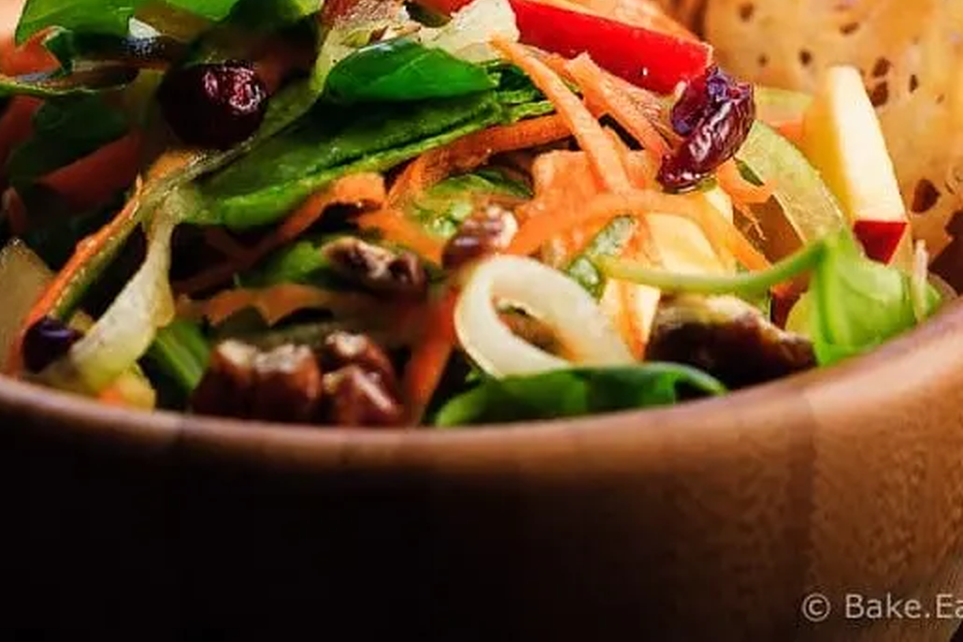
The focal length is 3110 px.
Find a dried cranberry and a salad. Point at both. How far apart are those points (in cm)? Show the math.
Dried cranberry: pixel (707, 128), depth ≈ 37.5 cm
Salad: pixel (361, 195), depth ≈ 36.8 cm
Difference across the image ≈ 4.3 cm
Depth difference = 37.5 − 36.8 = 0.7 cm
Straight-line distance = √(difference across the image² + depth difference²) = √(4.3² + 0.7²) = 4.4 cm
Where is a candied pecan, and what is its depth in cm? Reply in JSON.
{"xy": [301, 382], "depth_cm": 33.9}
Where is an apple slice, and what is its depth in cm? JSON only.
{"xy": [855, 161], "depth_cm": 39.3}
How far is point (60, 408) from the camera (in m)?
0.33
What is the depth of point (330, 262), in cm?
35.8
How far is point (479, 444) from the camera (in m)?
0.32
